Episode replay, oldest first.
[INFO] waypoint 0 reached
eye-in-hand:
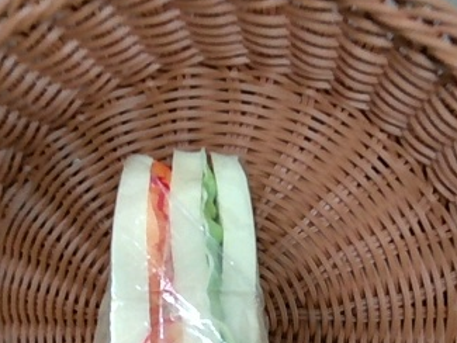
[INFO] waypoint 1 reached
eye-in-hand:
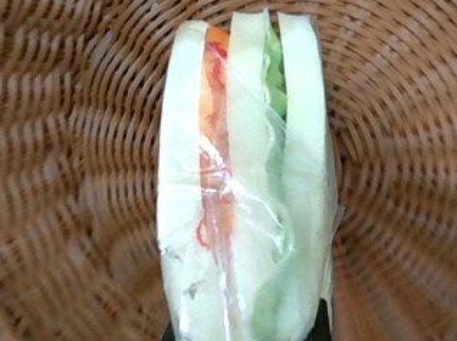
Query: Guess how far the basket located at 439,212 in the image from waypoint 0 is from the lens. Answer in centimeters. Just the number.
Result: 22.8
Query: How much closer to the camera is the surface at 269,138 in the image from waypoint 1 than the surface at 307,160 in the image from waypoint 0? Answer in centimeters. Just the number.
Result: 5.9
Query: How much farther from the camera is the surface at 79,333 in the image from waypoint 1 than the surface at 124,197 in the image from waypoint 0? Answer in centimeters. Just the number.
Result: 6.8
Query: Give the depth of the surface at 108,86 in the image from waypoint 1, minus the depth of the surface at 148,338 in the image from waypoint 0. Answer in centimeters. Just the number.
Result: 10.0
